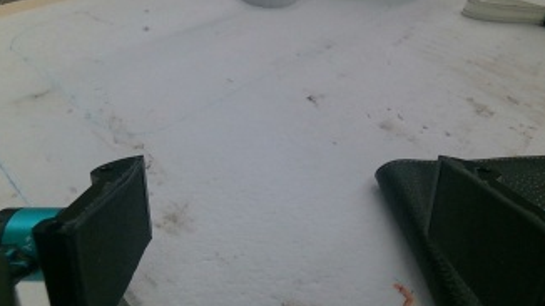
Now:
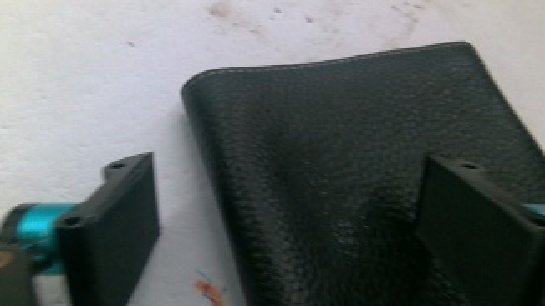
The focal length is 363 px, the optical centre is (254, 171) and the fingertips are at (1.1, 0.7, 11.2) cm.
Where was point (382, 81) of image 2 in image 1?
[512, 175]
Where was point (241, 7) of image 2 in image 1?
[400, 124]
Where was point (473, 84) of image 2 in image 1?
out of view
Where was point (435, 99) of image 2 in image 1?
out of view
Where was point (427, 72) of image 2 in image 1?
out of view
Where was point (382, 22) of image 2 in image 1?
[503, 138]
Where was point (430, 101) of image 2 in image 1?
out of view
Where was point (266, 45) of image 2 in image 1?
[420, 149]
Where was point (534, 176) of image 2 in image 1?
out of view
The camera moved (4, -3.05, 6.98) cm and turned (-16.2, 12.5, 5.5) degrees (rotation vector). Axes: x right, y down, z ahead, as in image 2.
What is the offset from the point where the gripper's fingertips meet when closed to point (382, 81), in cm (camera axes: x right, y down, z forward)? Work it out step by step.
Match in image 1: (512, 175)
Lens distortion: small, but the point shifts too little to triangulate reliably
Estimated depth ≈ 12.3 cm
Right of the camera = (x − centre x) × depth ÷ focal length = (382 − 254) × 12.3 ÷ 363 = 4.3 cm
Down from the camera = (y − centre y) × depth ÷ focal length = (81 − 171) × 12.3 ÷ 363 = -3.0 cm
From the fingertips = (right, down, depth) − fingertips = (4.3, -3.0, 12.3) − (1.1, 0.7, 11.2) = (3.2, -3.7, 1.1) cm
If I closed now, would that point be between the fingertips? no
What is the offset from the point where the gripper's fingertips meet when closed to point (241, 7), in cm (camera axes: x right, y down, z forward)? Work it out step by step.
Match in image 1: (400, 124)
Lens distortion: small
Corrected for the turn = (400, 124) rotated by (16.2, -12.5, -5.5) degrees = (312, 8)
Disparity in x = 312 − 241 = 71 px
Pixels from centre = 312 − 254 = 58 px
Depth = (focal length × move right − pixels from centre × move ahead) ÷ disparity = (363 × 4 − 58 × 6.98) ÷ 71 = (1452 − 404.84) ÷ 71 = 1047.16 ÷ 71 = 14.7 cm
Right of the camera = (x − centre x) × depth ÷ focal length = (241 − 254) × 14.7 ÷ 363 = -0.5 cm
Down from the camera = (y − centre y) × depth ÷ focal length = (7 − 171) × 14.7 ÷ 363 = -6.6 cm
From the fingertips = (right, down, depth) − fingertips = (-0.5, -6.6, 14.7) − (1.1, 0.7, 11.2) = (-1.6, -7.3, 3.5) cm
If I closed now, would that point be between the fingertips? no
